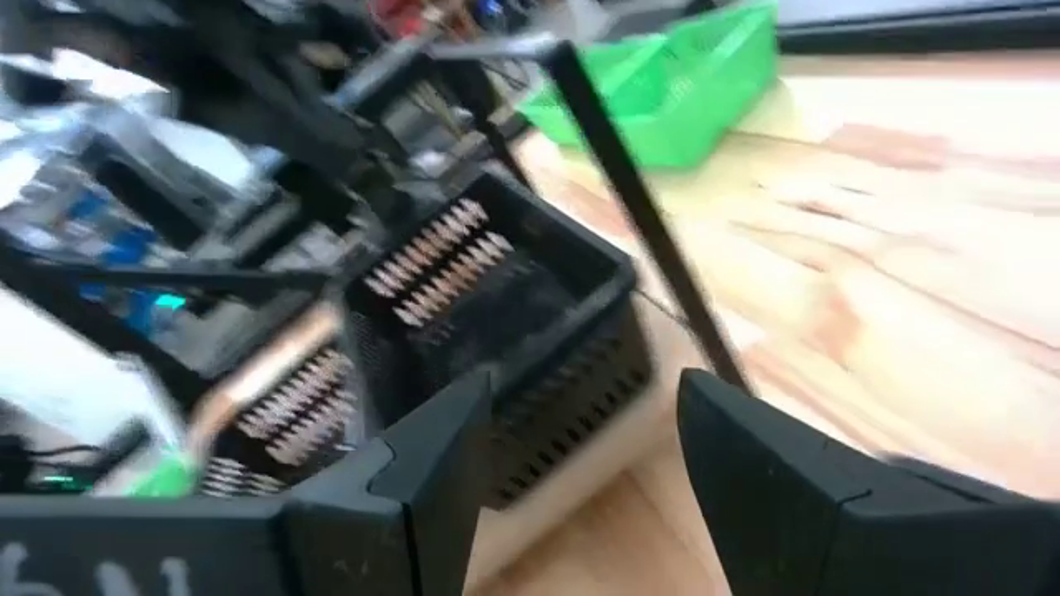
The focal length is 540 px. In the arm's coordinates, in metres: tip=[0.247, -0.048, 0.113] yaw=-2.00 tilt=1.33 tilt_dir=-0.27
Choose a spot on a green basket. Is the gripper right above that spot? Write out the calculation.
Green basket: pixel (671, 121)
Where the gripper would land: below the picture
Error right in the picture ~ 0.051 m
Error up in the picture ~ 0.339 m
Picture right, in the arm's axes = (cos(yaw), sin(yaw)) = (cos(-2.00), sin(-2.00)) = (-0.416, -0.909)
Picture up, in the arm's axes = (-sin(yaw), cos(yaw)) = (0.909, -0.416)
Move = error right * picture right + error up * picture up = 0.051 * (-0.416, -0.909) + 0.339 * (0.909, -0.416) = (0.287, -0.187) m
Goal = tip + move = (0.247, -0.048) + (0.287, -0.187) = (0.534, -0.235) m
Distance to move = sqrt(0.287**2 + (-0.187)**2) = 0.343 m
Lined up (within 0.02 m)? 0.343 >= 0.02, so no
